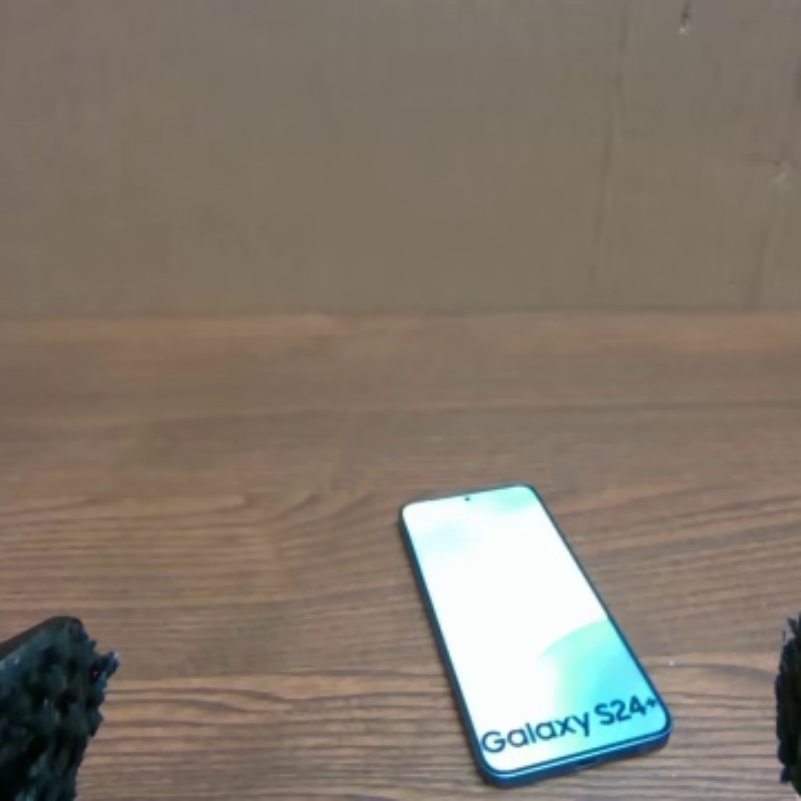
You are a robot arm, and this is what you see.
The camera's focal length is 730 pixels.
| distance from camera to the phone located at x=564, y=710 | 27cm |
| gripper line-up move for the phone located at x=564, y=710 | right: 4cm, then down: 15cm |
